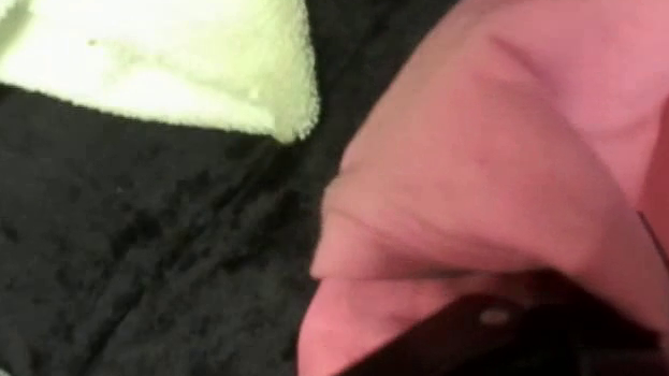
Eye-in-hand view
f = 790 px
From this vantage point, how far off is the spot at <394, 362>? about 110 millimeters
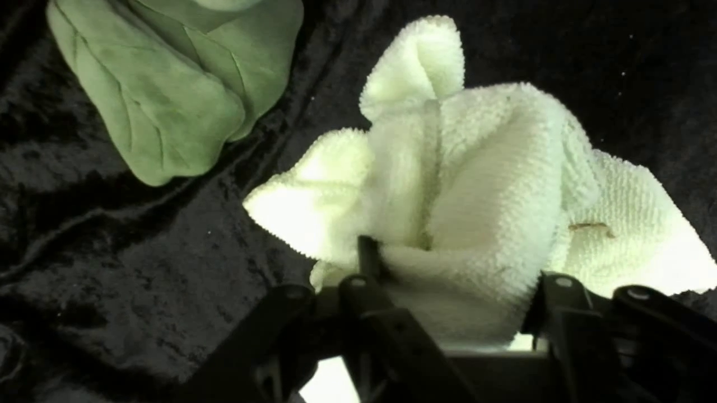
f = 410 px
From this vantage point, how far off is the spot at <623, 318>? about 115 millimeters
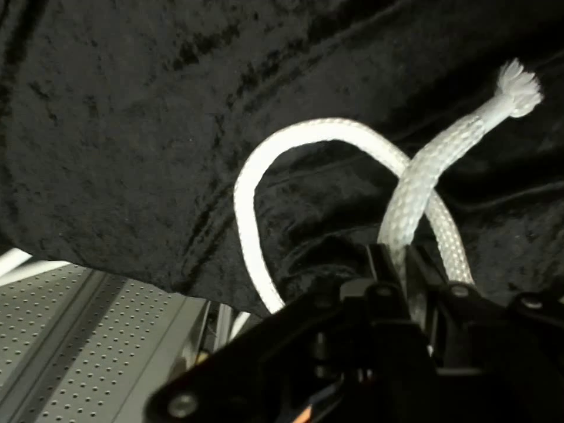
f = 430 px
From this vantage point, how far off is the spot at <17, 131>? about 323 millimeters
